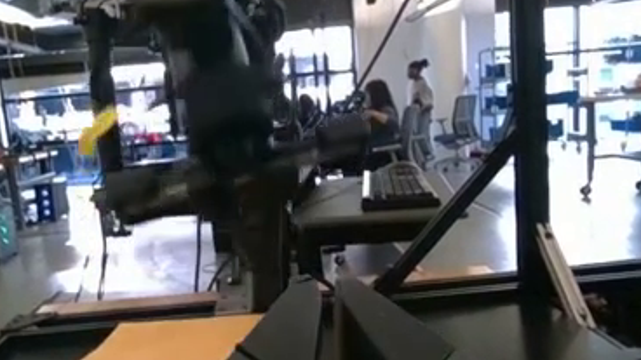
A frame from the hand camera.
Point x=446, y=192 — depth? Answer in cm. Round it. 121 centimeters
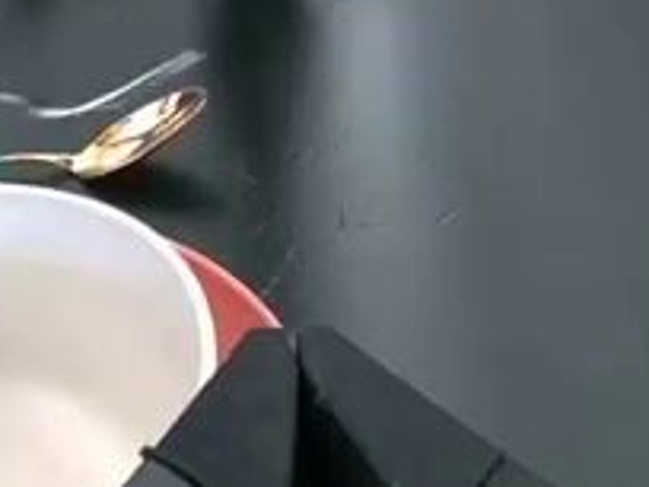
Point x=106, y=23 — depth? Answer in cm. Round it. 56 centimeters
